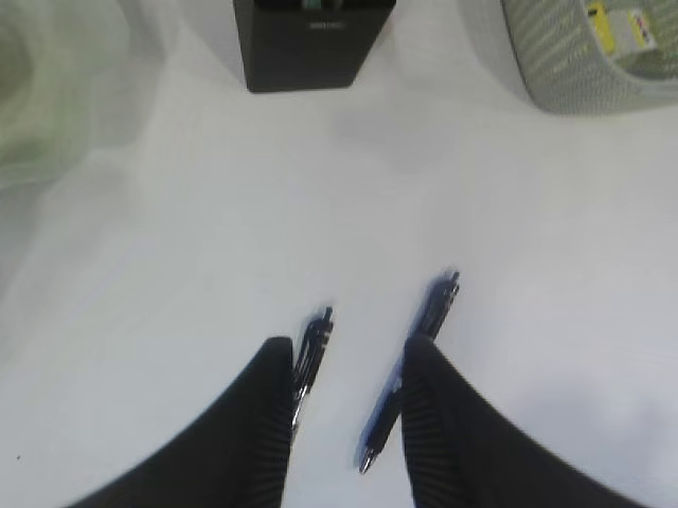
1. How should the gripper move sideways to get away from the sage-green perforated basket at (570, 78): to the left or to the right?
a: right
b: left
b
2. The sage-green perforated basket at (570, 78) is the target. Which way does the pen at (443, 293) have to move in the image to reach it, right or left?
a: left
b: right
b
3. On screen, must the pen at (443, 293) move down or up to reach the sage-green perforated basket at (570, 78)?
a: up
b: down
a
